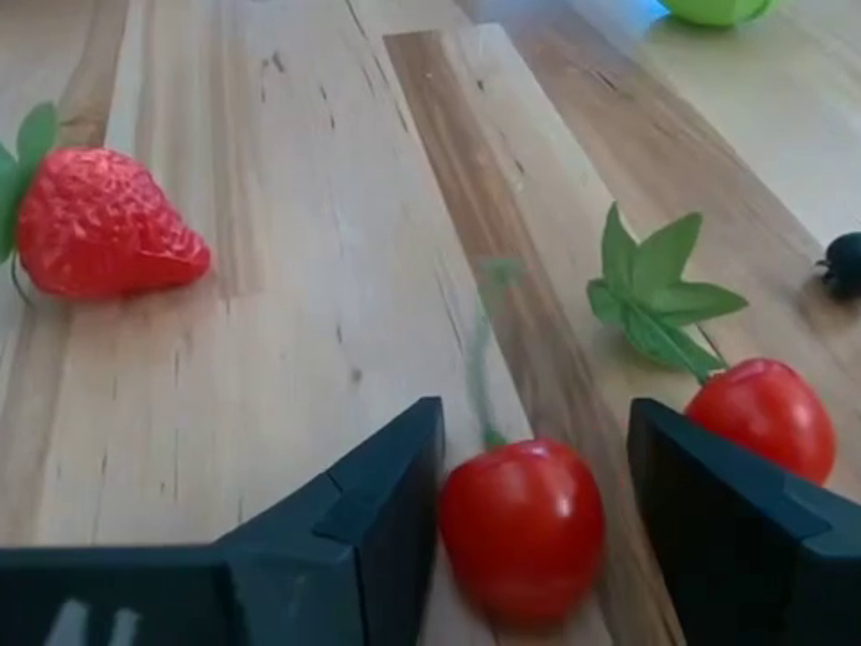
sideways + vertical offset from gripper axis to the strawberry located at (x=69, y=205)
Round it. Say it as you would aloud.
Left by four inches, up by two inches

Along the viewing direction, how far away is the strawberry located at (x=69, y=205)? Round it. Say it as you would aloud.
Four inches

